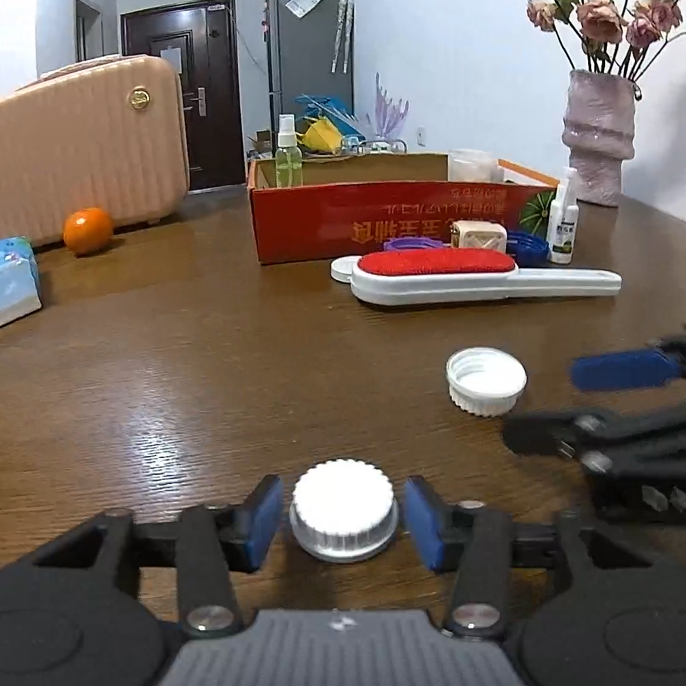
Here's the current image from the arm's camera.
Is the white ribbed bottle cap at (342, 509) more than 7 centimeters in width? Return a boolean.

False

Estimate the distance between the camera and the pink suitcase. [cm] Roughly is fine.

45 centimeters

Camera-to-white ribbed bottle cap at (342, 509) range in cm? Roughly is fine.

15 centimeters

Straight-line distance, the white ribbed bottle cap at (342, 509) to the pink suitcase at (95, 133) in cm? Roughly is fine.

56 centimeters

